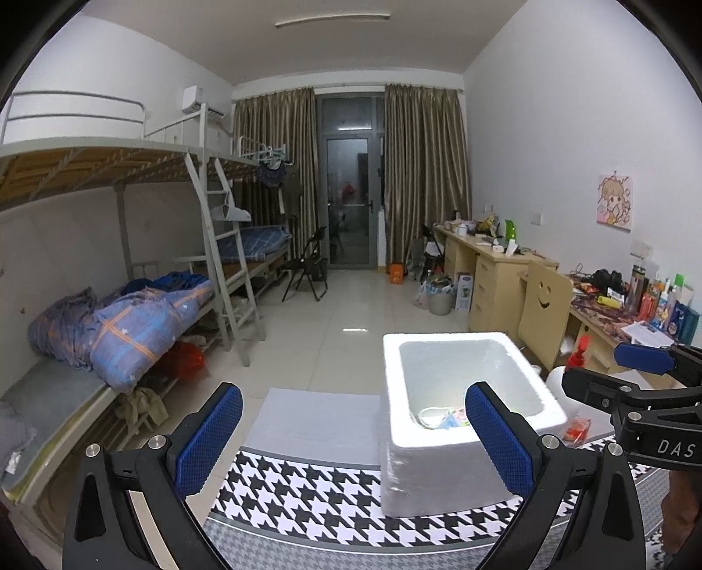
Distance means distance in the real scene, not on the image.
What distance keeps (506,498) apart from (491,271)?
167.3 cm

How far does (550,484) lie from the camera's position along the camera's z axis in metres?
0.044

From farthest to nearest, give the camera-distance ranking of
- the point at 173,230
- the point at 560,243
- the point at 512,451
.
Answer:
the point at 173,230 → the point at 560,243 → the point at 512,451

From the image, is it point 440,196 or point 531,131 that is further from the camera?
point 440,196

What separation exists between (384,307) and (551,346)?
1.817 meters

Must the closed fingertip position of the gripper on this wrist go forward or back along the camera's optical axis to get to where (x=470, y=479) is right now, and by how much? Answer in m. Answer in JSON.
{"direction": "forward", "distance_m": 0.073}

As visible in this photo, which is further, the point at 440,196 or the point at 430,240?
the point at 440,196

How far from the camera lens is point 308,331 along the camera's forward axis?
2.241 m

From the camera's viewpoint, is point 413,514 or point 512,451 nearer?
point 512,451

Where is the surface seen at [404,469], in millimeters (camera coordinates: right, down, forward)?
(43, 138, 194)

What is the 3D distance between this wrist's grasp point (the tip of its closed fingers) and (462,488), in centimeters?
20.4

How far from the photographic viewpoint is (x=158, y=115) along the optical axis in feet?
5.437

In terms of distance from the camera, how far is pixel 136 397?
40.94 inches

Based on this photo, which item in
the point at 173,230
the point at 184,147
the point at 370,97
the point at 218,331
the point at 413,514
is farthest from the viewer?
the point at 370,97

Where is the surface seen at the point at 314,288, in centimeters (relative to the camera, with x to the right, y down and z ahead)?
(-45.7, -19.5, 316.8)

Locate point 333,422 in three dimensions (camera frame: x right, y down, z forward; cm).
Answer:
(-3.1, 18.6, 40.1)

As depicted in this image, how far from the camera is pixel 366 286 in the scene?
3259mm

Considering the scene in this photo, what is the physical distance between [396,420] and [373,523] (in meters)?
0.164

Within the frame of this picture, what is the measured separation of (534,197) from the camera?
1758 millimetres

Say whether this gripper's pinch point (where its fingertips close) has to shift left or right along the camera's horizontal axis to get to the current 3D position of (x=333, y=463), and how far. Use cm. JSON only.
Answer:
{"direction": "left", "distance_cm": 2.7}

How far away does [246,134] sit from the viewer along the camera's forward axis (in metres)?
3.110

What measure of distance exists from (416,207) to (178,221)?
2.923 metres

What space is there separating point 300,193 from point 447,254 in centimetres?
203.4

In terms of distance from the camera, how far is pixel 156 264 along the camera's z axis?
67.30 inches

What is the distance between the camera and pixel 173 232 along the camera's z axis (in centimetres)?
230.3

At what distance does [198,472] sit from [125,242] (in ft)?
8.318

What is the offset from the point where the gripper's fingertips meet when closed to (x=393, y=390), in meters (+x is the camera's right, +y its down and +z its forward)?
(0.038, 0.045, 0.113)
